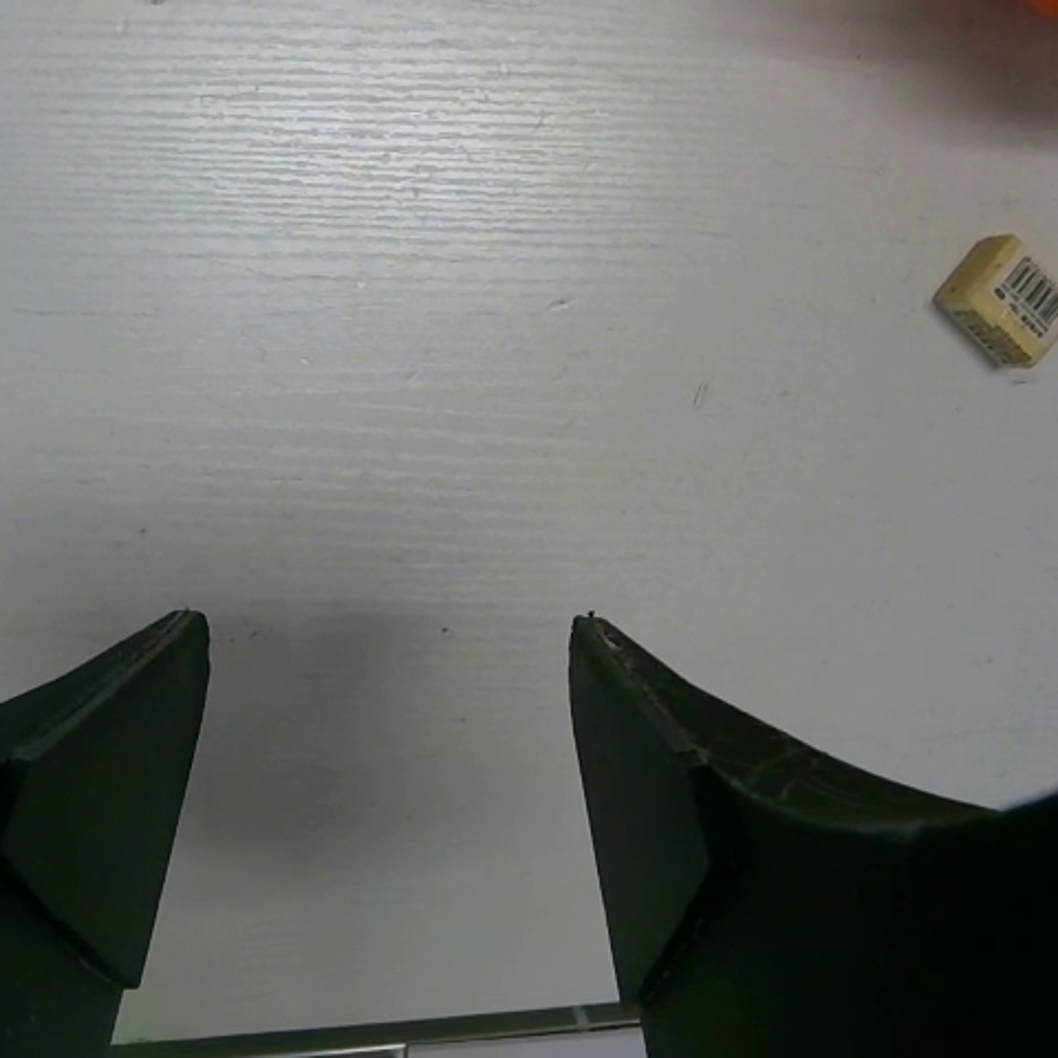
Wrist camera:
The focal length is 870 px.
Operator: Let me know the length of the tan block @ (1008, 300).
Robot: 3.5 centimeters
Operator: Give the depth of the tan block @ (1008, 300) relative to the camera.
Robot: 23.8 centimeters
